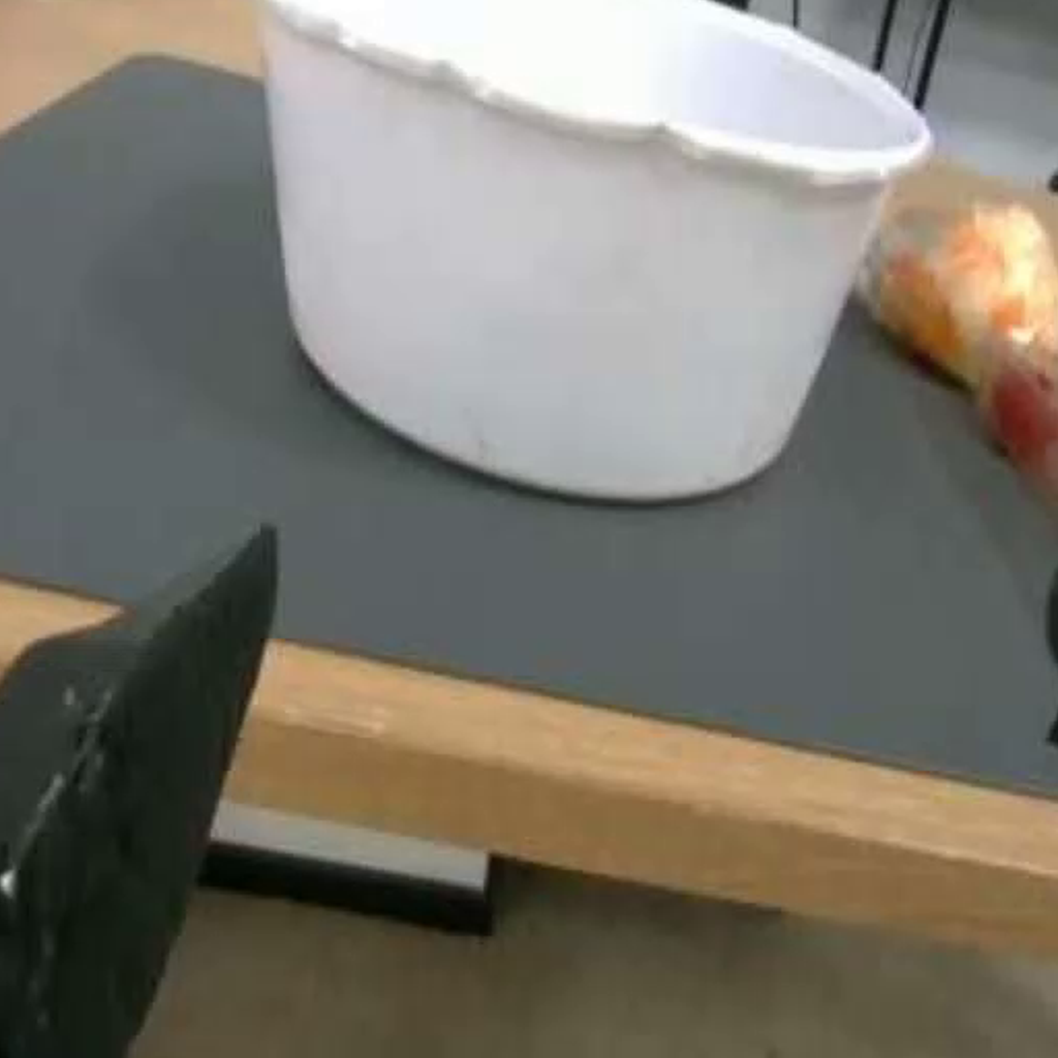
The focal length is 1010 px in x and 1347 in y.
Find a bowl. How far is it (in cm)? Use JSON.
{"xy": [563, 261], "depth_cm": 27.5}
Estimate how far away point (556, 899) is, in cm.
131.2
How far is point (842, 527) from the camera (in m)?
0.344
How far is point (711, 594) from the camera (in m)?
0.302
